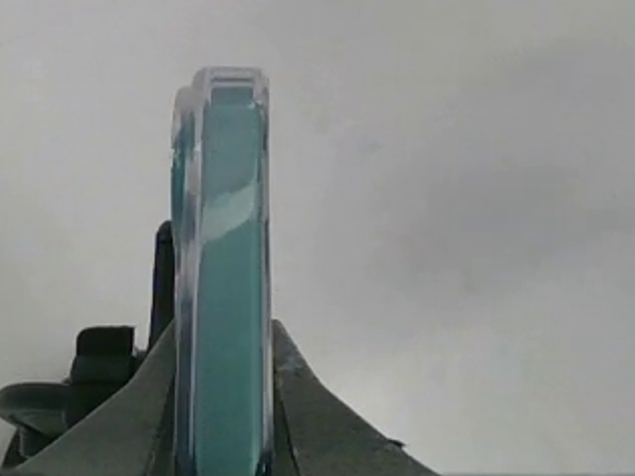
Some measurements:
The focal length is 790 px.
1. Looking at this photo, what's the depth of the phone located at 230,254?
about 10.5 cm
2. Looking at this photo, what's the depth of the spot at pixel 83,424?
about 9.2 cm
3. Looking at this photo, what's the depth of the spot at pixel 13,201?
about 38.1 cm
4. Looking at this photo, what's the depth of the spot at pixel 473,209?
about 44.5 cm
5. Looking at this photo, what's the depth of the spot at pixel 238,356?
about 9.8 cm
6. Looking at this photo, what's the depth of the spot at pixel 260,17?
about 45.7 cm
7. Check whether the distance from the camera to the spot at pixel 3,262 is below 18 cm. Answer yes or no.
no
